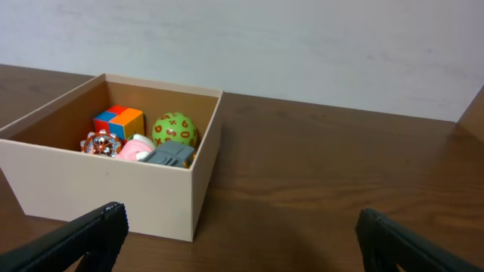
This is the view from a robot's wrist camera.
The lateral offset of the multicoloured puzzle cube at column 119, row 120 from the gripper fingertips is 17.1 centimetres to the left.
In the pointing direction, the distance still to close between the jaws and the multicoloured puzzle cube at column 119, row 120 is 24.9 centimetres.
